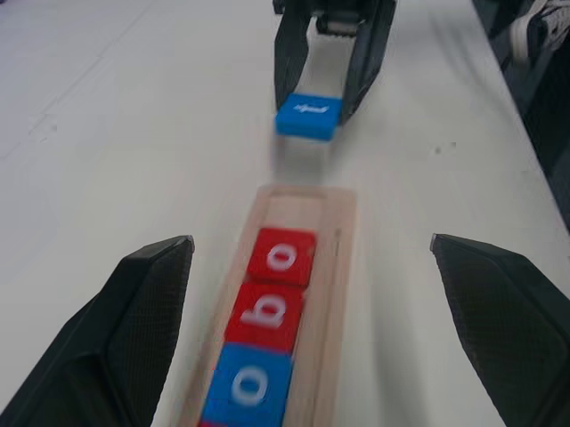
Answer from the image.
1. From the camera, how far is the spot at (272, 148)? Measure in cm. Number only.
25.0
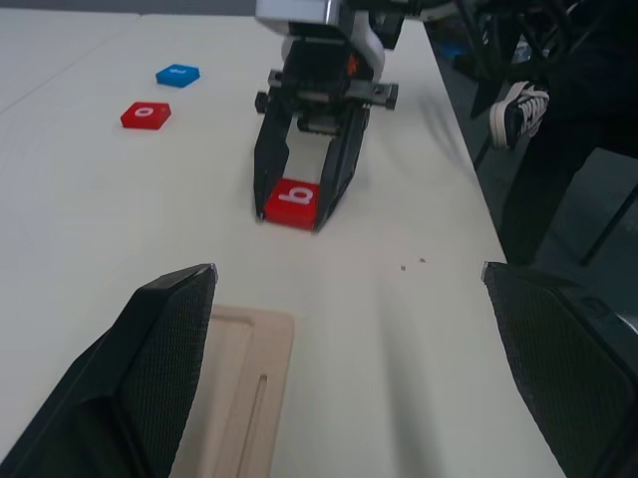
2. From the camera, how far is the spot at (350, 423)? Measure in cm. Number only.
15.2
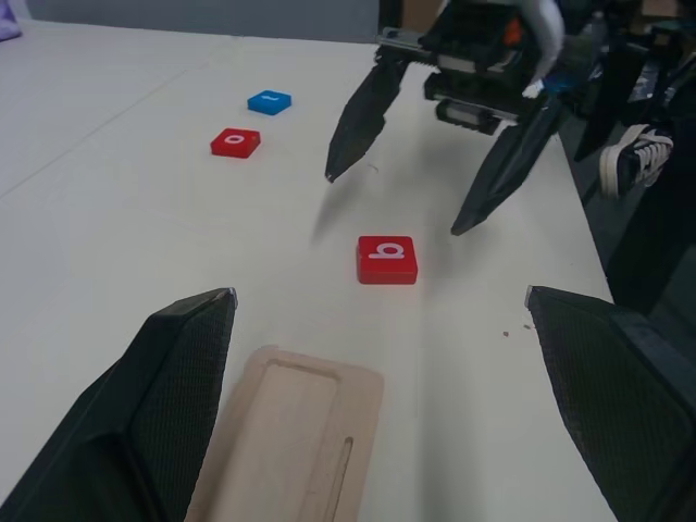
3. From the camera, how far is the spot at (417, 36)? Measure in cm. Number only.
21.0
